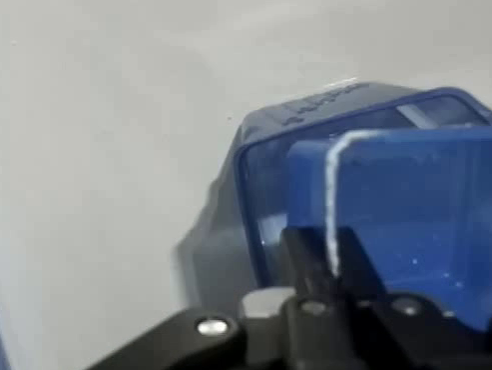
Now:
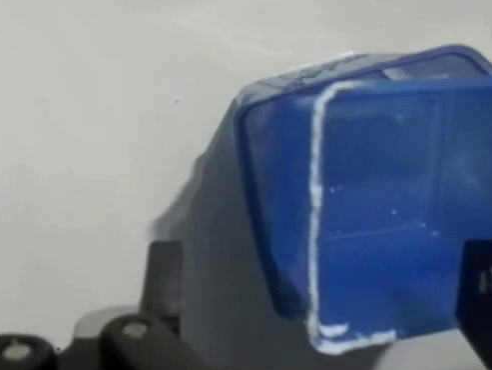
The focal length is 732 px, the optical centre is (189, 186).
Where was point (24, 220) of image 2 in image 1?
[100, 246]
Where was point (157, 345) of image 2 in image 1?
on the gripper
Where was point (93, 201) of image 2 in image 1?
[162, 221]
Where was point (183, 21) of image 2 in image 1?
[227, 41]
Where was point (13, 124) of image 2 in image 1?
[79, 159]
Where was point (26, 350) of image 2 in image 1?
on the gripper
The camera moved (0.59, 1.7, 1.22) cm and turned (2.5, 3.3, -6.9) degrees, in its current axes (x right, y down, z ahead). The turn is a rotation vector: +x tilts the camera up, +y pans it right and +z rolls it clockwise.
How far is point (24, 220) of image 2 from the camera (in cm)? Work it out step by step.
Match in image 1: (100, 246)
Lens distortion: small
Without the rotation = (100, 246) rotated by (-2.5, -3.3, 6.9) degrees = (48, 265)
Shift in y = 265 - 220 = 45 px
Pixels from centre = 265 - 186 = 79 px
Depth = (focal length × move down - pixels from centre × move ahead) / shift = (732 × 1.7 - 79 × 1.22) / 45 = (1244.4 - 96.38) / 45 = 1148.02 / 45 = 25.5 cm
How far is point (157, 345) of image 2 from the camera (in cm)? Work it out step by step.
Match in image 1: it moves with the camera, so can't triangulate
Depth ≈ 11.7 cm
